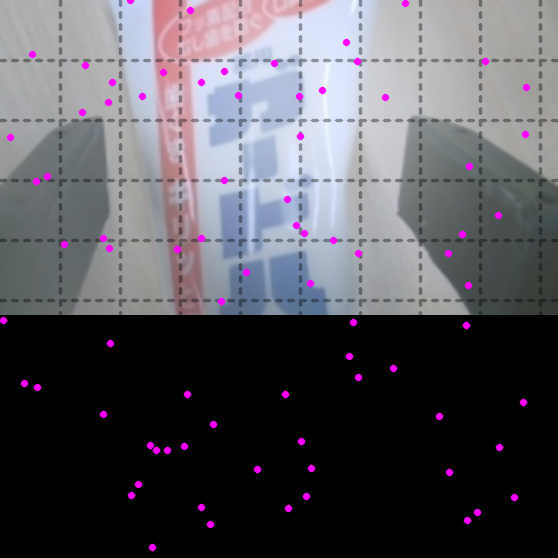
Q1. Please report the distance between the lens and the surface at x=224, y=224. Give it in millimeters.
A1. 90

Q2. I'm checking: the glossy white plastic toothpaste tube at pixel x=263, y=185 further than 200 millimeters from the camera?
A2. No

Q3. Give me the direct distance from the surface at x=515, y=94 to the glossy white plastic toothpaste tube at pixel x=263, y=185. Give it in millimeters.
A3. 82

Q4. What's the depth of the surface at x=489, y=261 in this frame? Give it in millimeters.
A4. 77

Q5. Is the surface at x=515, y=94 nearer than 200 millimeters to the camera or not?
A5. Yes

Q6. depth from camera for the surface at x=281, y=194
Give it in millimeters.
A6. 90

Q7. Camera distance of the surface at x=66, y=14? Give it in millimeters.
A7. 109

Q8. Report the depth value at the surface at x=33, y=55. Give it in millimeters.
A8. 108

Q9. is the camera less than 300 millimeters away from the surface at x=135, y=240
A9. Yes

